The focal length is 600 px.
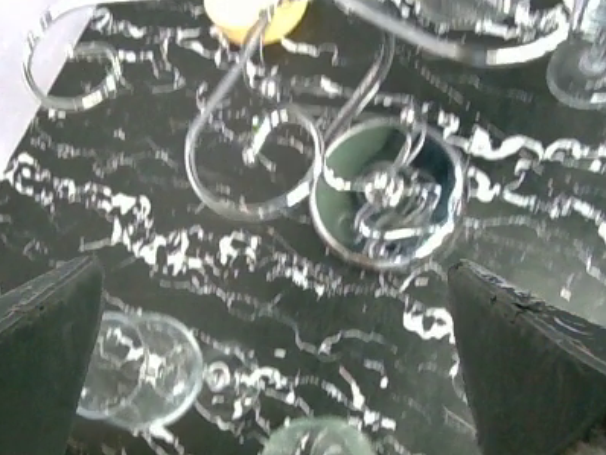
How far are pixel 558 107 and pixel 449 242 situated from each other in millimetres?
157

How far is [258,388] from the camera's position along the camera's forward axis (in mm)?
538

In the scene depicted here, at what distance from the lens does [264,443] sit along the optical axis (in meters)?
0.52

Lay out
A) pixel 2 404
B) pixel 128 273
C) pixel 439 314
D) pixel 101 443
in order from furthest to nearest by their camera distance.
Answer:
pixel 128 273 → pixel 101 443 → pixel 439 314 → pixel 2 404

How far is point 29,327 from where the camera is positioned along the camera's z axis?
0.10m

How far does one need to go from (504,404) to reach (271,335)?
1.455 ft

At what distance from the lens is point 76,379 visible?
0.427 feet

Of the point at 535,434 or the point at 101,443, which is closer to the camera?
the point at 535,434

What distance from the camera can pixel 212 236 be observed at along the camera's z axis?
593mm

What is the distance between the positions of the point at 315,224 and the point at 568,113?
9.71 inches

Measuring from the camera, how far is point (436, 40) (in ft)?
1.95

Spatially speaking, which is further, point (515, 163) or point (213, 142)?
point (213, 142)

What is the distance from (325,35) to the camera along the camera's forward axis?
0.62 metres

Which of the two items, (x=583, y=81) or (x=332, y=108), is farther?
(x=332, y=108)

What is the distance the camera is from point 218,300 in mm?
572

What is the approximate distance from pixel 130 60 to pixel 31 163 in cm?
17.0

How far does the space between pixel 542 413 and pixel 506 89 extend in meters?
0.50

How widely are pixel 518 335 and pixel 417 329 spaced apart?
41.7cm

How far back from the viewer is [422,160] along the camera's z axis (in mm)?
544

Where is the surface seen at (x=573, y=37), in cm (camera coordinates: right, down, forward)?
(24.9, -17.6, 54.6)

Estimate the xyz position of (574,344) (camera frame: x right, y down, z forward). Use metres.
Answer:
(0.041, 0.018, 0.092)

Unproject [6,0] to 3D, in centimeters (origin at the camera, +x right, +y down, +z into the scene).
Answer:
(-32.3, -24.7, 61.9)

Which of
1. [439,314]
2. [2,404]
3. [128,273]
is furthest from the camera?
[128,273]
